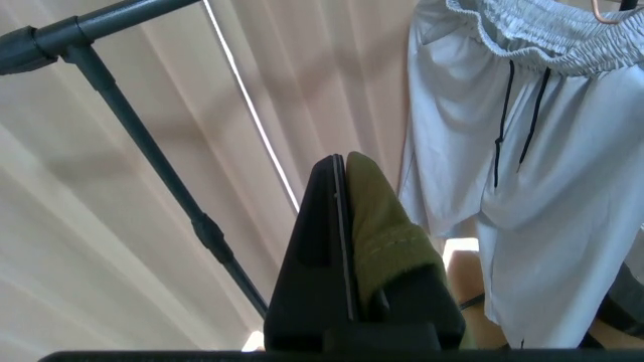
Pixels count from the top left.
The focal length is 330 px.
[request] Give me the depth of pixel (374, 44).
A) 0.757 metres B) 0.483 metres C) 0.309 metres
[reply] A) 0.757 metres
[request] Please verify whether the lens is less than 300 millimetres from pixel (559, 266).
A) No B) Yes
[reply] A) No
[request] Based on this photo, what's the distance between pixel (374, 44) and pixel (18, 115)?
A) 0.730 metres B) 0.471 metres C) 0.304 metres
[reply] A) 0.730 metres
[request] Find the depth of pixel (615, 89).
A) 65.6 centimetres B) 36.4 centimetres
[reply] B) 36.4 centimetres
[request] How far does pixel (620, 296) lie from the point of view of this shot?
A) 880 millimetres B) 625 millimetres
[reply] A) 880 millimetres
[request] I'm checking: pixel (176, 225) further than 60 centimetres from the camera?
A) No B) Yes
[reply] B) Yes
